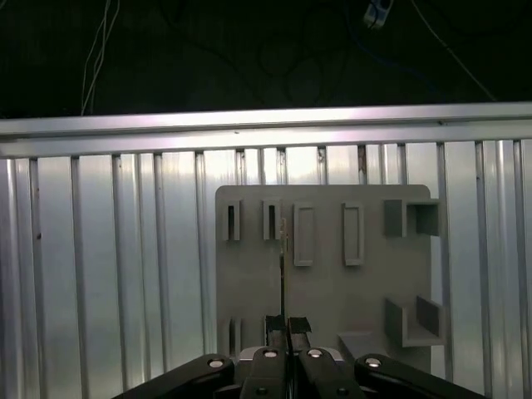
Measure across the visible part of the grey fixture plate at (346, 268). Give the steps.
True size ≈ 20.6 cm
Edge pixels: (216, 277), (430, 277)
Size in pixels = 430 - 216 = 214 px
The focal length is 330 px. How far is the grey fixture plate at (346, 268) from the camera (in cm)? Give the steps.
Distance = focal length · true size / size in pixels = 330 · 20.6 / 214 = 31.8 cm
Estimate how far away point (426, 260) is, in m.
0.32
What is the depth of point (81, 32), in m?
1.14
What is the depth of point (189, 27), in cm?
114.1
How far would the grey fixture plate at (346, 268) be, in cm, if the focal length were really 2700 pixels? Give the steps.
Distance = focal length · true size / size in pixels = 2700 · 20.6 / 214 = 259.9 cm
